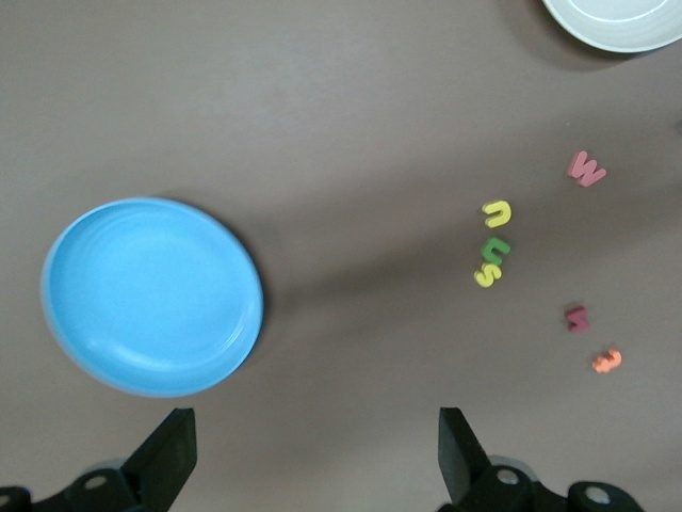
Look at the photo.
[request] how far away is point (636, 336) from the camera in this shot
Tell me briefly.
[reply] Around 45.8 centimetres.
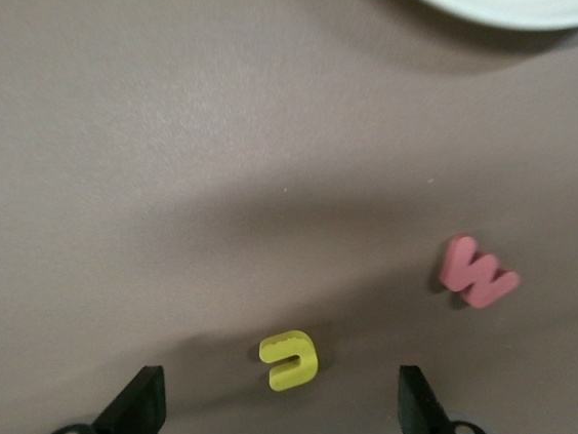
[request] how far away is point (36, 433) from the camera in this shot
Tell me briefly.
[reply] Around 18.6 centimetres.
